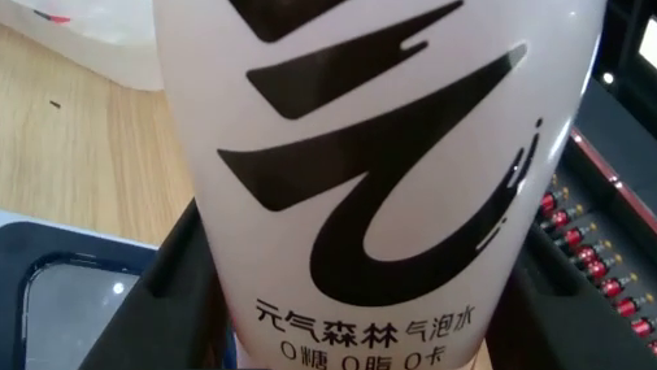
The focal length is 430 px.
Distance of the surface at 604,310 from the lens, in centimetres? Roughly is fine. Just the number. 8
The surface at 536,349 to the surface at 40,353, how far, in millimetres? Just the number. 122
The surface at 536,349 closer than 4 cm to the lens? no
